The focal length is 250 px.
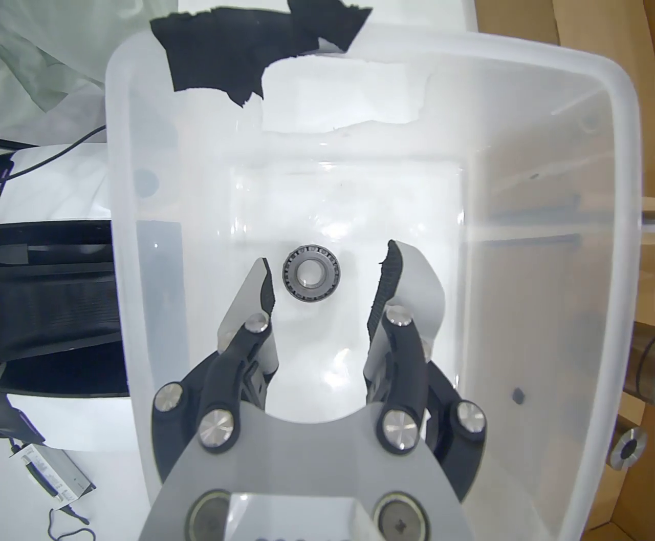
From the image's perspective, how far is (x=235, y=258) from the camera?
173 millimetres

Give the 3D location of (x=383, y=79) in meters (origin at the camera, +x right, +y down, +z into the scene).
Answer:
(0.025, -0.070, 0.094)

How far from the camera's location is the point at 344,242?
17.6cm

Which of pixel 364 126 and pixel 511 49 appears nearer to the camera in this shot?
pixel 511 49

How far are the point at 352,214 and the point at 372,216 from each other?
14 millimetres

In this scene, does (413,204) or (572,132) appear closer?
(572,132)

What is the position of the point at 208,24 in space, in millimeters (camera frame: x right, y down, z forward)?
(-34, -71, 70)

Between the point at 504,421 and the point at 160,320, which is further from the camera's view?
the point at 504,421

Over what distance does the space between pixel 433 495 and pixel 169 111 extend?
15.0cm

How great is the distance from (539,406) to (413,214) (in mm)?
134

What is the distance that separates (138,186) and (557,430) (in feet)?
0.70

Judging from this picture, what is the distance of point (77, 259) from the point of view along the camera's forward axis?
489mm

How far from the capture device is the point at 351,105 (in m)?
0.11

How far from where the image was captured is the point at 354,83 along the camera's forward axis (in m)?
0.10

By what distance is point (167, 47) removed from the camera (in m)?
0.07

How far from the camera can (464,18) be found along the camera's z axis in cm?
16.8

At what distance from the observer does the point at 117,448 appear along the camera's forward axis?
0.42m

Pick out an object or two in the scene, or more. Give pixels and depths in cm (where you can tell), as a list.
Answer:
- bearing (310, 274): 16.9 cm
- clear bin (563, 205)
